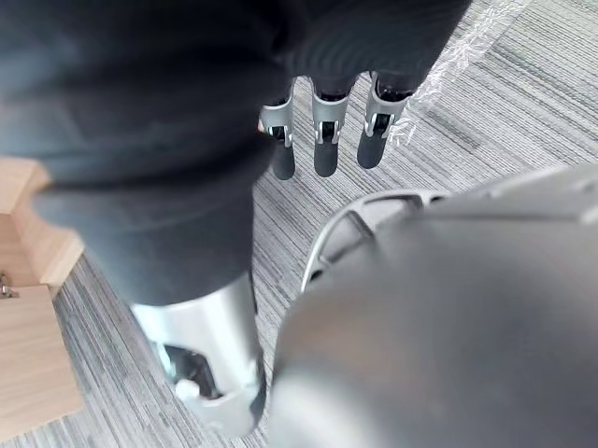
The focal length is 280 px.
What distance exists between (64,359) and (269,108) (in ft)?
3.595

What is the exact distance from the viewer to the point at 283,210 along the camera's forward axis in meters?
0.659

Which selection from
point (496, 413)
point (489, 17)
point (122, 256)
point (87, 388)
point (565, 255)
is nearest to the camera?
point (122, 256)

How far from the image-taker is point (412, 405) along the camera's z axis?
0.260 feet

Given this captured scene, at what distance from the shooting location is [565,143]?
45.1 cm

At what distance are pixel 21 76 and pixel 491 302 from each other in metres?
0.128

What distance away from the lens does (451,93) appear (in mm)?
521

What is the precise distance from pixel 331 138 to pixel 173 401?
2.801 ft

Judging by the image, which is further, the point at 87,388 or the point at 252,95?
the point at 87,388

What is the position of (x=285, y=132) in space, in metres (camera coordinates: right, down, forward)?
(-0.003, -0.061, 0.168)

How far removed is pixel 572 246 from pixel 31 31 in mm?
154

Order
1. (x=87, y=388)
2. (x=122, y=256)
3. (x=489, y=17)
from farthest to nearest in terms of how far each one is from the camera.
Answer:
(x=87, y=388)
(x=489, y=17)
(x=122, y=256)

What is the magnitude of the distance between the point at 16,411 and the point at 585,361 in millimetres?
1104

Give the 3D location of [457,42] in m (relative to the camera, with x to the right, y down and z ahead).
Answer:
(0.310, -0.356, 0.524)

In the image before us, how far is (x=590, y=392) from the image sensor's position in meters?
0.067

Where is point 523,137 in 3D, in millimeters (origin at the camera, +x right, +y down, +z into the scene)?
(392, -162, 475)

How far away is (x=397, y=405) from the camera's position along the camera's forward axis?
0.264 ft

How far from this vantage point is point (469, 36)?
0.515 metres

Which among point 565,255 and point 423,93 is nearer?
point 565,255

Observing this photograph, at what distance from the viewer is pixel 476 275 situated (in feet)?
0.342

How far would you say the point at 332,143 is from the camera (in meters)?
0.200

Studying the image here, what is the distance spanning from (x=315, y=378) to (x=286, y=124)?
0.132 m

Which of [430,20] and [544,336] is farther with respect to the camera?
[544,336]
